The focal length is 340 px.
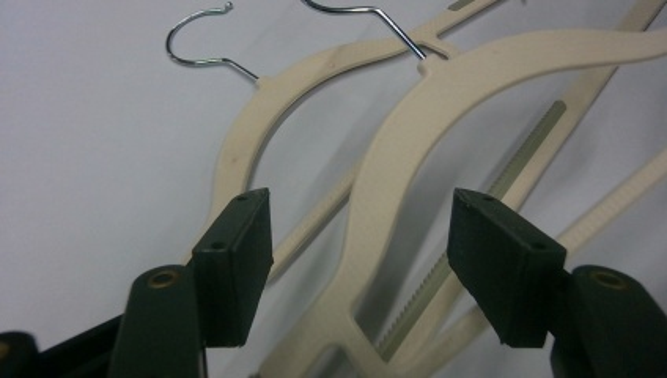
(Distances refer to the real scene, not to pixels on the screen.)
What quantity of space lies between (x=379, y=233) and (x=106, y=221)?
0.415 ft

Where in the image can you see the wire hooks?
(198,62)

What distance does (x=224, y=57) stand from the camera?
193 millimetres

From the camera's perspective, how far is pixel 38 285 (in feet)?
0.455

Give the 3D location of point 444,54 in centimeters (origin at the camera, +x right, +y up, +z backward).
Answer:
(5.9, 7.1, -18.0)

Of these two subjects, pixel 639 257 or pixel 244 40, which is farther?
pixel 244 40

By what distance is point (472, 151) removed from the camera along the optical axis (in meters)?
0.154

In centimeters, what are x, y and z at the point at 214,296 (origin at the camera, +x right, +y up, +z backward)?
(-2.4, -2.2, -7.0)

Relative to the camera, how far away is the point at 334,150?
0.159 meters

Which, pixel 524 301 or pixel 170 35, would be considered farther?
pixel 170 35

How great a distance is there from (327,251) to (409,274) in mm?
33

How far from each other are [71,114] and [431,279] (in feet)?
0.653

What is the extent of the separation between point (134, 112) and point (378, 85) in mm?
128

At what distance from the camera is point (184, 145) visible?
0.166 m

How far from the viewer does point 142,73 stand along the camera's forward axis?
0.628ft

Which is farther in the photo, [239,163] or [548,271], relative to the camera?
[239,163]

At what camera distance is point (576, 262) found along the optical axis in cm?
11.6

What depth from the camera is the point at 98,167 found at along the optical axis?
0.538ft
